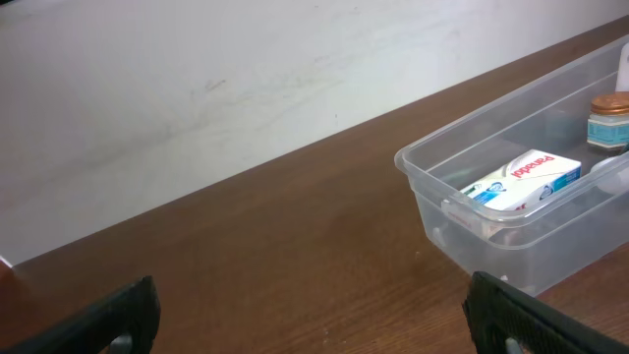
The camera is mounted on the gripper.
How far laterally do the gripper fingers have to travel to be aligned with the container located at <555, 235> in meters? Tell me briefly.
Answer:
Looks like 0.165m to the right.
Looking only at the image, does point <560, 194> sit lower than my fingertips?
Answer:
No.
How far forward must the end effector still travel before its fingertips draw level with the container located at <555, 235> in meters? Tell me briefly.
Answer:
Around 0.106m to go.
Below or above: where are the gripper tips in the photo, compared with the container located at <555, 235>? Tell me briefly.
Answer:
The gripper tips appear below the container located at <555, 235> in the photo.
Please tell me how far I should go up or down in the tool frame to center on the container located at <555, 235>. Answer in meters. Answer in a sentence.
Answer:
You'd move 0.058m down.
